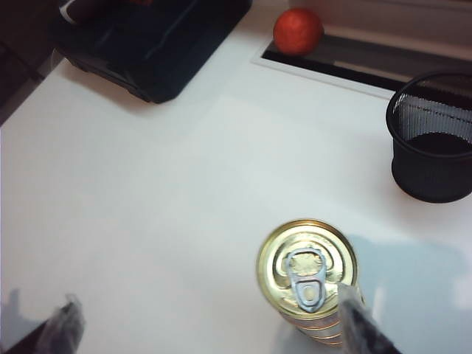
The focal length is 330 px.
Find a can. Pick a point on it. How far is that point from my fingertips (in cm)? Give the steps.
Where the fingertips would meet: pixel (208, 306), depth: about 9.6 cm
Can: pixel (305, 257), depth: about 18.7 cm
Forward = object depth - fingertip depth = 18.7 - 9.6 = 9.1 cm
Right of the fingertips: about 4.5 cm
Down from the fingertips: about 0.9 cm
Straight-line distance = sqrt(forward^2 + right^2 + down^2) = sqrt(9.1^2 + 4.5^2 + 0.9^2) = 10.2 cm
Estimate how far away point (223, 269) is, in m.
0.399
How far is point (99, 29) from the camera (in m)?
0.639
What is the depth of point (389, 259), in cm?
33.4
